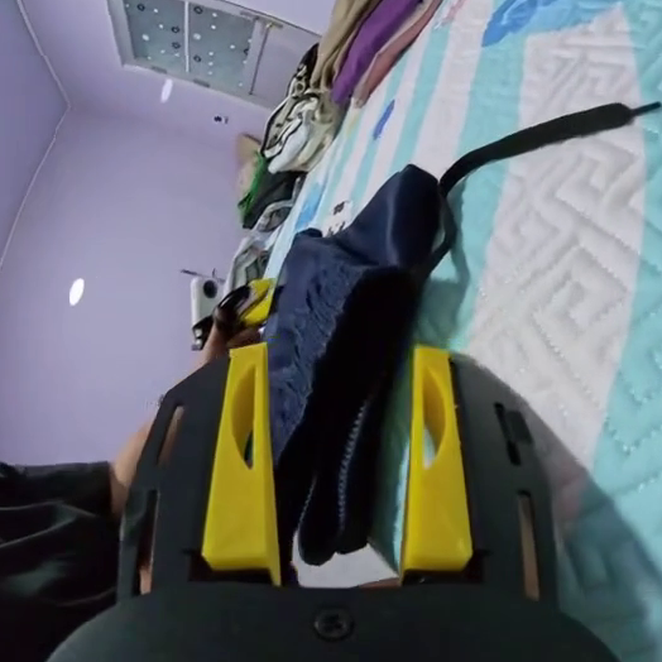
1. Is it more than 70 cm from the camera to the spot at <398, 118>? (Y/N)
N
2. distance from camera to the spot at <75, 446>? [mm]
I'd estimate 2689 mm.
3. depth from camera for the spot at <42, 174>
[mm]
Estimated at 2714 mm.
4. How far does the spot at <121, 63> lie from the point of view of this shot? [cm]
I'd estimate 221.1 cm.
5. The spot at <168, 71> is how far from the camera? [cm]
About 230.9 cm.
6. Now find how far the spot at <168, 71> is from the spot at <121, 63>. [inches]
It comes to 17.9 in.
